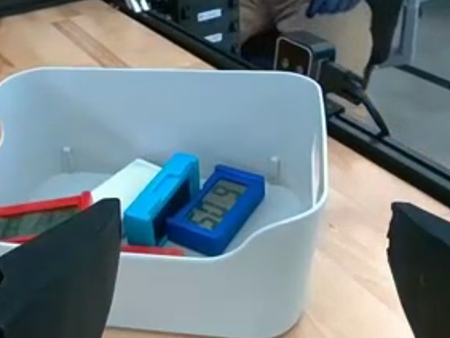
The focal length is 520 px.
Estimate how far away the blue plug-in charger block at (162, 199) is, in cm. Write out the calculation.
True size: about 6.5 cm
Edge pixels: (133, 244), (192, 155)
Apparent size = sqrt((192 - 133)^2 + (244 - 155)^2) = 107 px
Distance = focal length * true size / apparent size = 520 * 6.5 / 107 = 31.6 cm
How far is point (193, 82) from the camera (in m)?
0.33
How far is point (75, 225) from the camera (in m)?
0.09
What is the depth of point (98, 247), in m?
0.09
